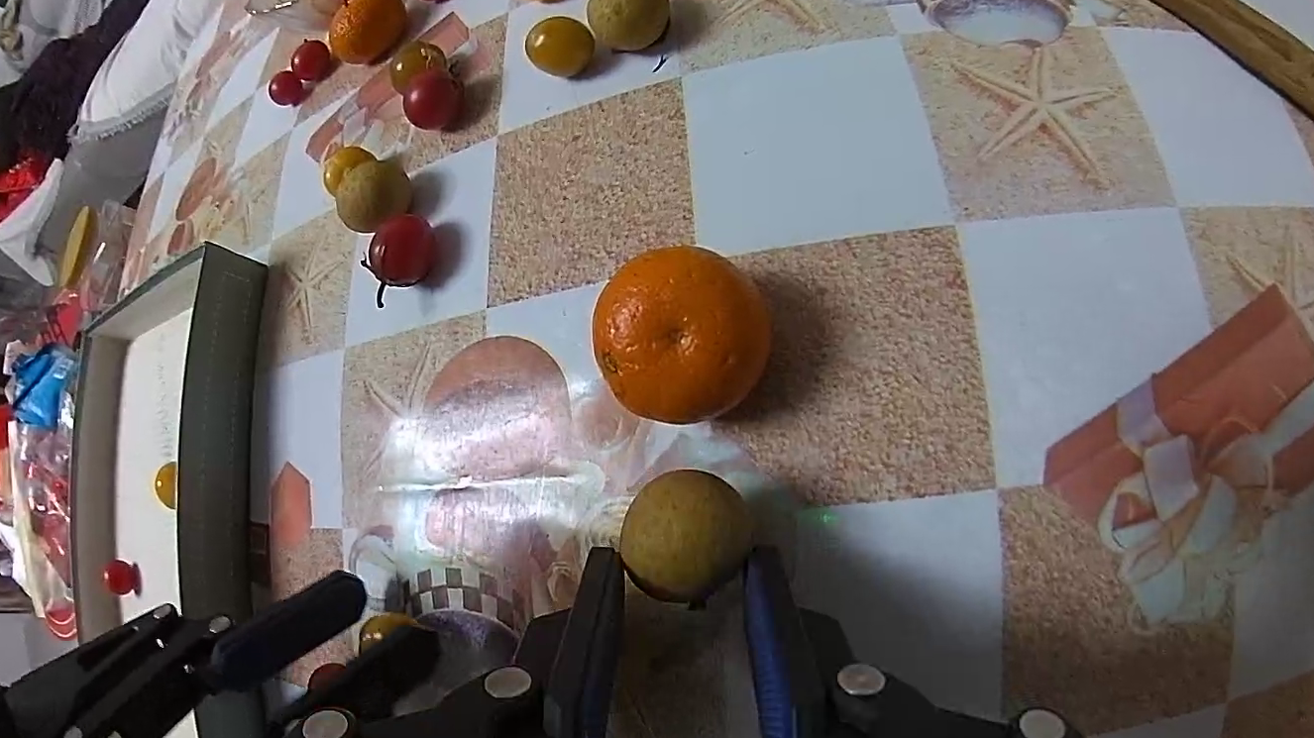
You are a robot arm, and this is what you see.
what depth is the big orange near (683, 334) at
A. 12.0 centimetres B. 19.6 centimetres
A

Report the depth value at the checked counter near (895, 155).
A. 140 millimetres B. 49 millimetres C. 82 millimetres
A

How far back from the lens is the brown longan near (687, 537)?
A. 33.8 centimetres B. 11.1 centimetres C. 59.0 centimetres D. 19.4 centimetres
B

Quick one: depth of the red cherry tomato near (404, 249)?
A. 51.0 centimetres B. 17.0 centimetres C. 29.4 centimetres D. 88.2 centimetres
B

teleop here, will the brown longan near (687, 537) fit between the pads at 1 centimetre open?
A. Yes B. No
B

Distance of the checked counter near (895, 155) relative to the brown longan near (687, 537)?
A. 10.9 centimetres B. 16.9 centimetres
A

